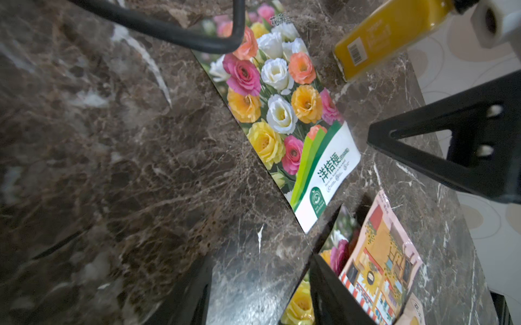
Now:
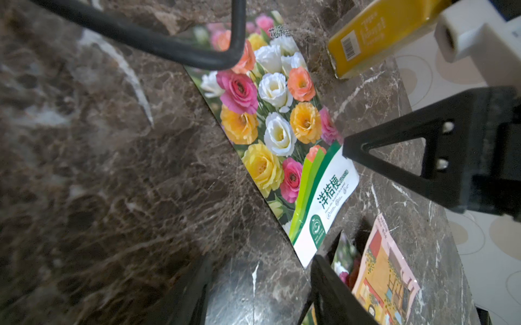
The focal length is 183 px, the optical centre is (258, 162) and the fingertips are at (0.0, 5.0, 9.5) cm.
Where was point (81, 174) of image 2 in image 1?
[118, 143]
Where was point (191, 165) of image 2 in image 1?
[203, 140]
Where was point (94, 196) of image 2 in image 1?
[128, 161]
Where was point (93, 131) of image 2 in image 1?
[125, 110]
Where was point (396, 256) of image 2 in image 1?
[397, 231]
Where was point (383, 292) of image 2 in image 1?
[383, 261]
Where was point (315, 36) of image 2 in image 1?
[316, 22]
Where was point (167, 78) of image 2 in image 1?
[181, 66]
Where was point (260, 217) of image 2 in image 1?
[264, 186]
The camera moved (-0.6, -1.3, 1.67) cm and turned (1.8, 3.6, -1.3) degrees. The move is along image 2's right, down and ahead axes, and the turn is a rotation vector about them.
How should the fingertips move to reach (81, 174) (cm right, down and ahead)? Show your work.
In image 1: (118, 143)
Lens distortion: small, but non-square pixels can throw off triangulation
Estimated depth ≈ 7.9 cm
Right of the camera = (x - centre x) * depth / focal length = (81 - 258) * 7.9 / 183 = -7.6 cm
Down from the camera = (y - centre y) * depth / focal length = (174 - 162) * 7.9 / 183 = 0.5 cm
From the fingertips = (right, down, depth) - fingertips = (-7.6, 0.5, 7.9) - (0.0, 5.0, 9.5) = (-7.6, -4.5, -1.6) cm
Would closing now pinch that exact spot? no
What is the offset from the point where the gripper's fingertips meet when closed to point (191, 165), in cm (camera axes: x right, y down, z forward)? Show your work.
In image 1: (203, 140)
Lens distortion: small
Corrected for the turn = (203, 140) rotated by (-1.8, -3.6, 1.3) degrees = (191, 144)
Disparity in y = 144 - 165 = -21 px
Pixels from centre = 144 - 162 = -18 px
Depth = (focal length * move down - pixels from centre * move ahead) / disparity = (183 * (-1.3) - (-18) * 1.67) / (-21) = (-237.9 - (-30.06)) / (-21) = -207.84 / (-21) = 9.9 cm
Right of the camera = (x - centre x) * depth / focal length = (191 - 258) * 9.9 / 183 = -3.6 cm
Down from the camera = (y - centre y) * depth / focal length = (165 - 162) * 9.9 / 183 = 0.2 cm
From the fingertips = (right, down, depth) - fingertips = (-3.6, 0.2, 9.9) - (0.0, 5.0, 9.5) = (-3.6, -4.8, 0.4) cm
Would closing now pinch that exact spot? no
